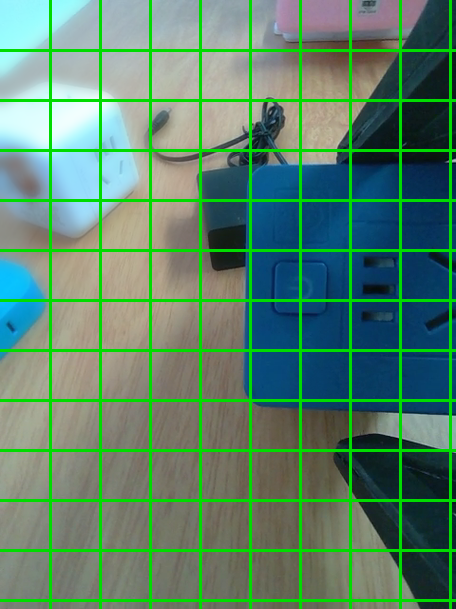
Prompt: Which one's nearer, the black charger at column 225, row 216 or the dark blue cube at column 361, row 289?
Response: Going with the dark blue cube.

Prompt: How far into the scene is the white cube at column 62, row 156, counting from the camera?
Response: 17 centimetres.

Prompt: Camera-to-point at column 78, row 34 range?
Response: That's 45 centimetres.

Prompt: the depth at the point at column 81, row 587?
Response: The depth is 11 centimetres.

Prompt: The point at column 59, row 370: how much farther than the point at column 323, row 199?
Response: 7 centimetres farther.

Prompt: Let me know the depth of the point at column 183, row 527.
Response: 11 centimetres, roughly.

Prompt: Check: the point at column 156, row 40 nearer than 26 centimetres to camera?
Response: no

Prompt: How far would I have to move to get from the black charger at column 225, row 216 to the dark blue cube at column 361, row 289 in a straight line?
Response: ~10 centimetres

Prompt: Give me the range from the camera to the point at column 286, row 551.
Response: Depth: 11 centimetres.

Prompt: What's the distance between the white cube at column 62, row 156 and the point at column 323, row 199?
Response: The distance is about 14 centimetres.

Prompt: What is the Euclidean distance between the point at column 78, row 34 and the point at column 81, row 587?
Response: Straight line: 56 centimetres.

